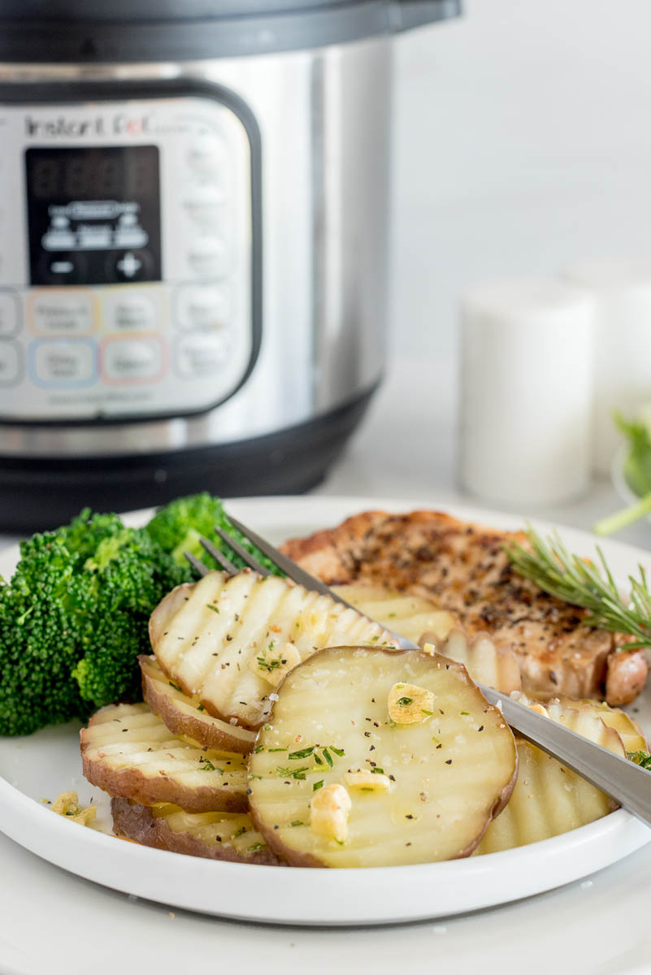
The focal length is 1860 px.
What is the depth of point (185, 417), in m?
0.679
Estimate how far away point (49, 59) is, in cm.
62.4
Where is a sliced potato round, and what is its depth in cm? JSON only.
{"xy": [386, 747], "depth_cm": 46.9}
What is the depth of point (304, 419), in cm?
70.8
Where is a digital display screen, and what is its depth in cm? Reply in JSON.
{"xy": [93, 214], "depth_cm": 64.5}
